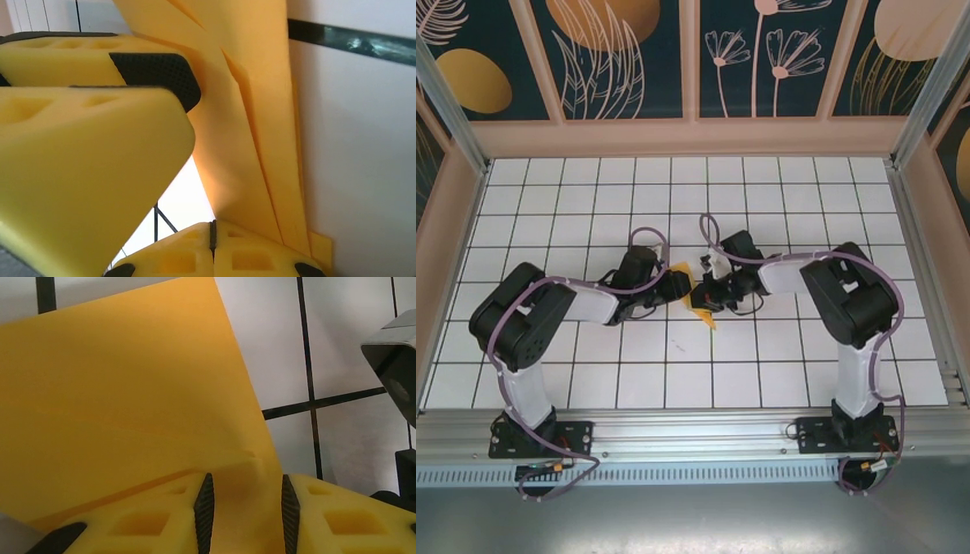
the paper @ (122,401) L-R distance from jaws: 0.033 metres left
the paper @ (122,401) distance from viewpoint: 0.084 metres
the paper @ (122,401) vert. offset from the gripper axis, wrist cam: 0.027 metres up
